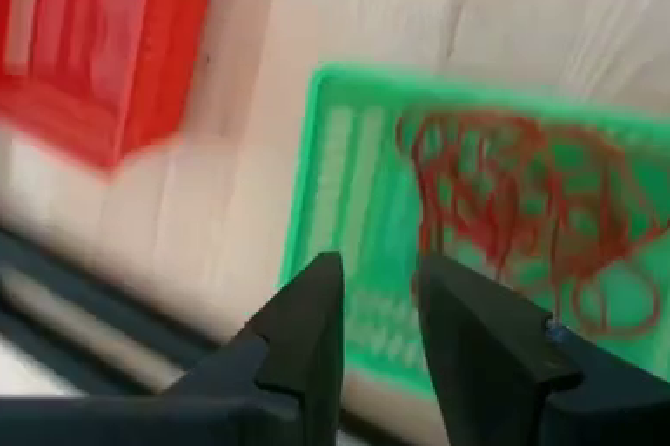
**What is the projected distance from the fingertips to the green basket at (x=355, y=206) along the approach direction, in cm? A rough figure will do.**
13 cm or so.

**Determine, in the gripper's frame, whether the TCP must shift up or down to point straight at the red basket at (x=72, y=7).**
You'd move up.

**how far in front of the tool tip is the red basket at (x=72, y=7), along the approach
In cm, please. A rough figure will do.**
25 cm.

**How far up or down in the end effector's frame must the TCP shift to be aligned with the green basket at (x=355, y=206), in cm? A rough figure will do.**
Shift 4 cm down.

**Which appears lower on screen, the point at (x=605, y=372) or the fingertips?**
In the picture, the point at (x=605, y=372) appears lower than the fingertips.

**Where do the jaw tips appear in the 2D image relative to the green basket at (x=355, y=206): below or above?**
The jaw tips appear below the green basket at (x=355, y=206) in the 2D image.

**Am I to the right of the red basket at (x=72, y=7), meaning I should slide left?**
Yes

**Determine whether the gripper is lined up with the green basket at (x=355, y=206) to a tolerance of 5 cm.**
Yes

